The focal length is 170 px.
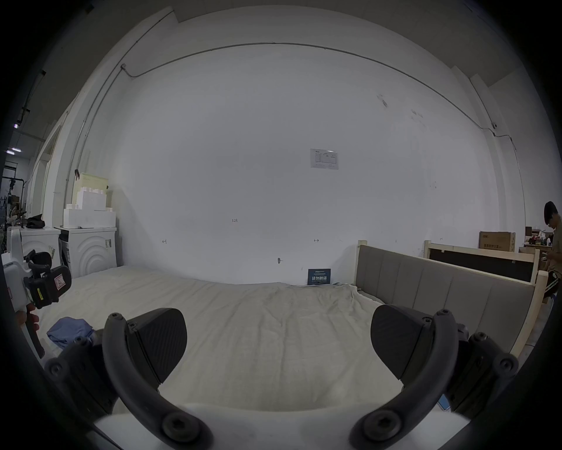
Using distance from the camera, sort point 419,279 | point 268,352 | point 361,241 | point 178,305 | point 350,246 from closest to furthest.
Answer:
point 268,352
point 419,279
point 178,305
point 361,241
point 350,246

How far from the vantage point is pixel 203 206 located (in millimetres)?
1196

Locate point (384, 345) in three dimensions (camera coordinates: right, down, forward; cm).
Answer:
(5.5, 6.4, 6.2)

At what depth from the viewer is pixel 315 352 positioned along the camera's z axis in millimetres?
451

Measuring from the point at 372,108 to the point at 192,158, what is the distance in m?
1.77

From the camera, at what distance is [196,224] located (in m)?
1.20

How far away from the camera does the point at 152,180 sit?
118.2 centimetres

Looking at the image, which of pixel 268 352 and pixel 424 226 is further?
pixel 424 226

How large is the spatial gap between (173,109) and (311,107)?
1.36 m

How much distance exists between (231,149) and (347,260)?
126.4cm

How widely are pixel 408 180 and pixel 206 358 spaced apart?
1867 mm

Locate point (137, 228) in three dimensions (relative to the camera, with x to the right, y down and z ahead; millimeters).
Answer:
(-1350, 33, 1181)

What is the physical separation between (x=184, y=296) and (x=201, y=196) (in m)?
0.75

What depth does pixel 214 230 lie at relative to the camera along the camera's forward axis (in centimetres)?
119.8

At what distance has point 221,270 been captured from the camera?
119.4cm

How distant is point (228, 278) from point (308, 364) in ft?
3.08

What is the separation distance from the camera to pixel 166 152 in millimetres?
1182

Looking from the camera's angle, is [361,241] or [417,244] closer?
[361,241]

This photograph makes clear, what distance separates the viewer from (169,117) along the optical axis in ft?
3.86

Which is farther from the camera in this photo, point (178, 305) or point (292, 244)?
point (292, 244)

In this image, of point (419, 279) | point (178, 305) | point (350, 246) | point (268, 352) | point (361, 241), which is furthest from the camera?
point (350, 246)

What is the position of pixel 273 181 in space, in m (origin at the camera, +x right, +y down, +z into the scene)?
(-0.059, -0.325, 1.209)

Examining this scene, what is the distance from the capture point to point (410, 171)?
4.050ft
